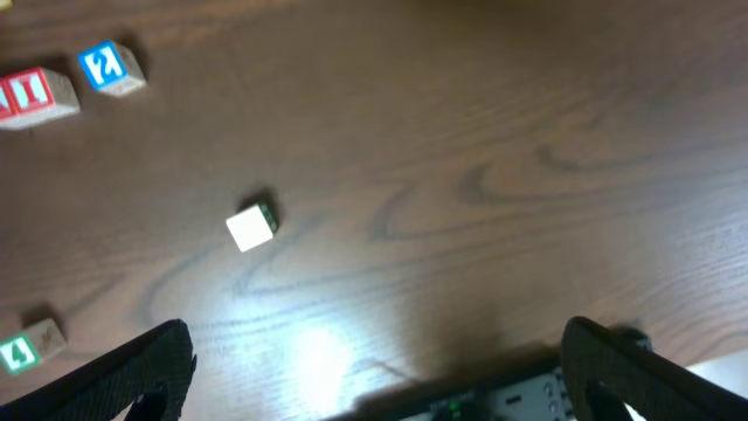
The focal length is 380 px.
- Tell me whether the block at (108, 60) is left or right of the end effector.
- Left.
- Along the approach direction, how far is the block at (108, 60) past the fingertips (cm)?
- 24.4 cm.
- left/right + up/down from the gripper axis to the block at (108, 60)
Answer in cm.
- 20.8 cm left, 5.5 cm up.
